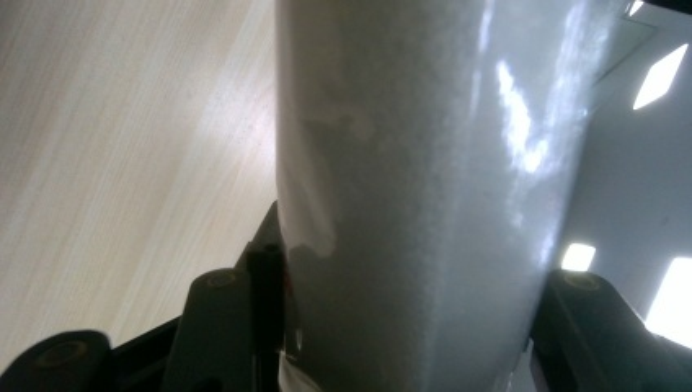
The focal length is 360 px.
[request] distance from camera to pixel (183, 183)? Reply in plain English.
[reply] Pixel (183, 183) lies at roughly 0.234 meters from the camera.
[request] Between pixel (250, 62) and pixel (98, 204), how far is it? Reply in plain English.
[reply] The distance from pixel (98, 204) to pixel (250, 62) is 0.134 meters.
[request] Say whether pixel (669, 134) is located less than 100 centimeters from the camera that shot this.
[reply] no
